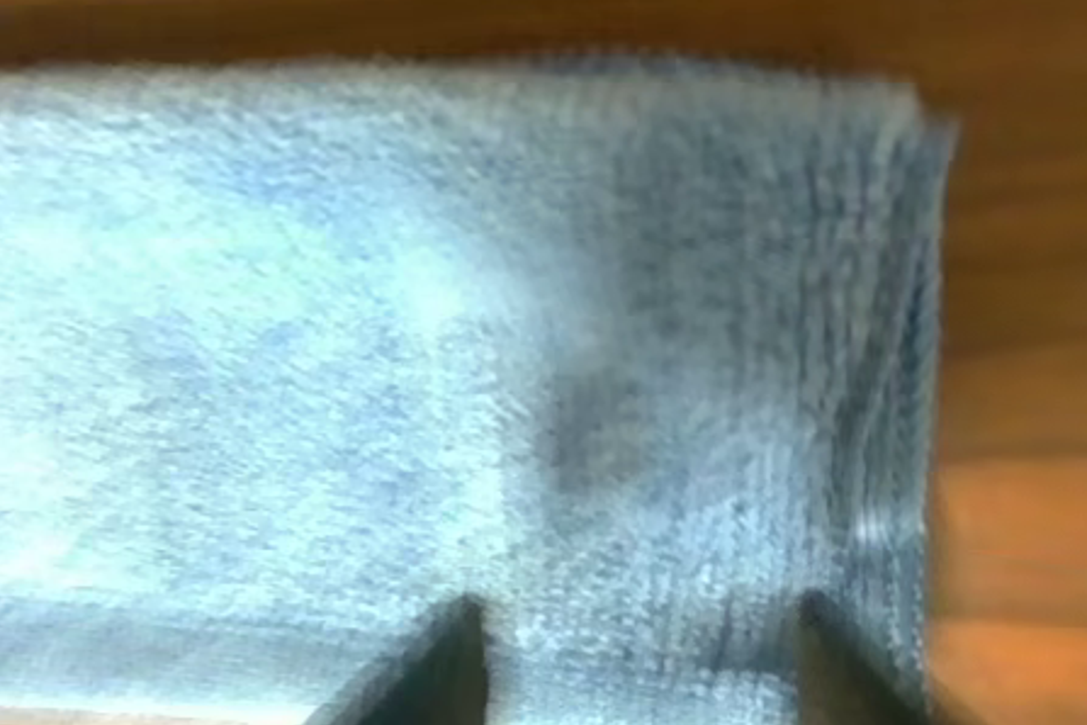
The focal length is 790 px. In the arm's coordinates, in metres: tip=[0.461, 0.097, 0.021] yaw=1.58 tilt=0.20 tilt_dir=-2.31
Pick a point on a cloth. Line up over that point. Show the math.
Cloth: at (353, 341)
Spot straight below the gripper: (651, 560)
Gap right in the image ≈ -0.043 m
Gap up in the image ≈ 0.031 m
Image right, in the arm's axes = (cos(yaw), sin(yaw)) = (cos(1.58), sin(1.58)) = (-0.009, 1.000)
Image up, in the arm's axes = (-sin(yaw), cos(yaw)) = (-1.000, -0.009)
Move = gap right * image right + gap up * image up = -0.043 * (-0.009, 1.000) + 0.031 * (-1.000, -0.009) = (-0.031, -0.043) m
Target = tip + move = (0.461, 0.097) + (-0.031, -0.043) = (0.430, 0.054) m
Distance to move = sqrt((-0.031)^2 + (-0.043)^2) = 0.053 m
Already lined up (within 0.02 m)? 0.053 >= 0.02, so no
